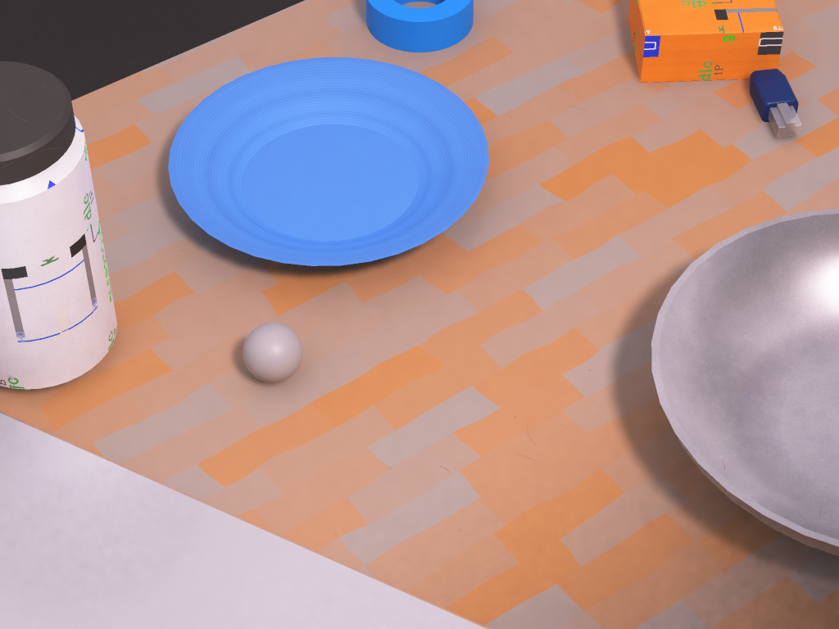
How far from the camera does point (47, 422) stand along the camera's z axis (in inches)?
30.15

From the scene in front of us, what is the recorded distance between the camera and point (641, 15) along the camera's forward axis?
2.990 ft

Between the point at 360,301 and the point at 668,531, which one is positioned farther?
the point at 360,301

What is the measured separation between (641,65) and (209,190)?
0.23 meters

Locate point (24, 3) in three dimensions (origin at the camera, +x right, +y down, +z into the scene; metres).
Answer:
(-0.470, -0.371, 2.207)

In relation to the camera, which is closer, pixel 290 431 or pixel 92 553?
pixel 92 553

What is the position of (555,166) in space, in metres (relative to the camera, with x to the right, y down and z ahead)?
(0.065, -0.070, 0.877)

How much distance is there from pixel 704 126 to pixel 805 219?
0.401 ft

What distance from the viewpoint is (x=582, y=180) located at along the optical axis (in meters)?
0.87

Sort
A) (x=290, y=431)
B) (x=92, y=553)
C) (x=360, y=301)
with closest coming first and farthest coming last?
(x=92, y=553)
(x=290, y=431)
(x=360, y=301)

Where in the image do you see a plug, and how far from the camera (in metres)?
[775,101], 0.892 metres

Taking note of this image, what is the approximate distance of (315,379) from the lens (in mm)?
782

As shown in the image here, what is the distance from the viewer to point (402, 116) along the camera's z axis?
889 mm

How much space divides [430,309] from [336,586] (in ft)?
0.53

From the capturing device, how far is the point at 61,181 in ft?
2.32

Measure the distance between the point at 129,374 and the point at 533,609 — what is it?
0.674 feet

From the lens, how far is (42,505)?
28.33 inches

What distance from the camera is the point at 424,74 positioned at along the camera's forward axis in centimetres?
92.7

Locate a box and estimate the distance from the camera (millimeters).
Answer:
[704,38], 903 millimeters
